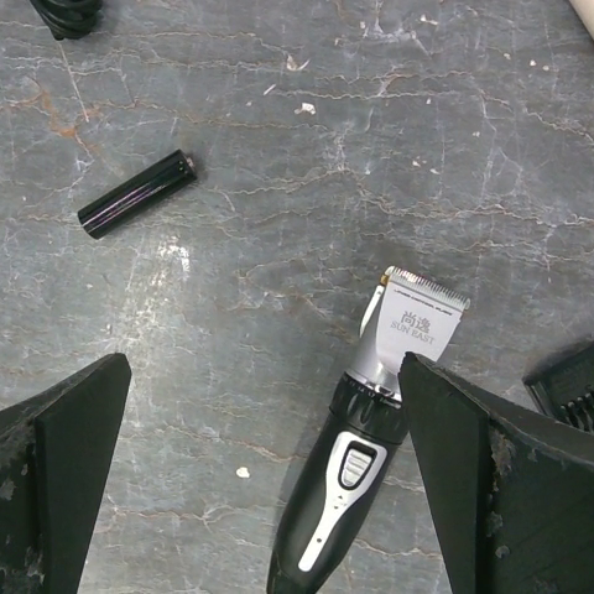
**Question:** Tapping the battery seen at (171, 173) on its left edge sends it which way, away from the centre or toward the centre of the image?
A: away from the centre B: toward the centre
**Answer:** B

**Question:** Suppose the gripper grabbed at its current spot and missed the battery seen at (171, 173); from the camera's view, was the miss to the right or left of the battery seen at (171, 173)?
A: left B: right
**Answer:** B

